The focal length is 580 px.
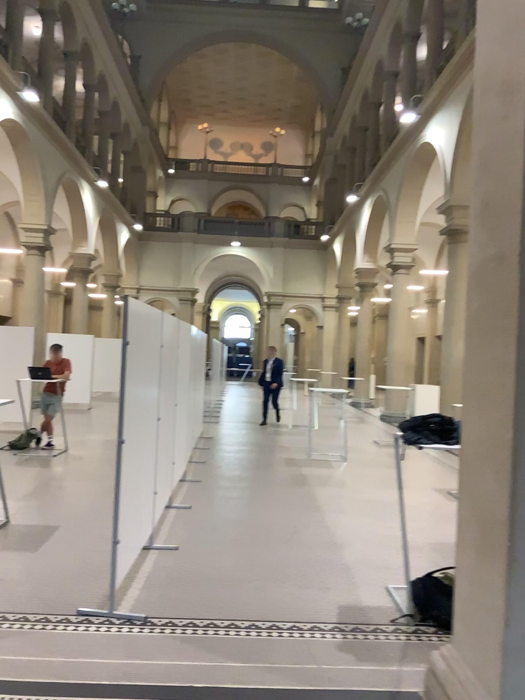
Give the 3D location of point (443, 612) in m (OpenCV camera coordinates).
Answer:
(1.09, 1.62, 3.50)

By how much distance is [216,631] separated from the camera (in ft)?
10.9

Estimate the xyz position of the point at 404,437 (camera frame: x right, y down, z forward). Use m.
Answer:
(0.89, 0.59, 3.64)

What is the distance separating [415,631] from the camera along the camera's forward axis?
133 inches

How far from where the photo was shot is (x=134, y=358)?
12.5 feet

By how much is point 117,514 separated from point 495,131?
2.96m

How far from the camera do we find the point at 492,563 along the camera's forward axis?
2.35 meters

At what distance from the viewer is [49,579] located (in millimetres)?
3957

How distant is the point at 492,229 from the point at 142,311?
2303mm

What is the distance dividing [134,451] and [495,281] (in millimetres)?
2620

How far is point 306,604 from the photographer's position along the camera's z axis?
372 cm

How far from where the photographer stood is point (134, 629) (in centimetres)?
333

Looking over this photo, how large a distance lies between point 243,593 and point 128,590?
2.49 ft

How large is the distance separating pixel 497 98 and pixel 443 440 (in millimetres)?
1959

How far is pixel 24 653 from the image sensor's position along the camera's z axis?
3.02 m

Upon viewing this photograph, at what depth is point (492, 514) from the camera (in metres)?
2.37

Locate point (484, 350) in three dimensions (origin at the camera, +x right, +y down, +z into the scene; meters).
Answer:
(0.96, 0.03, 2.52)
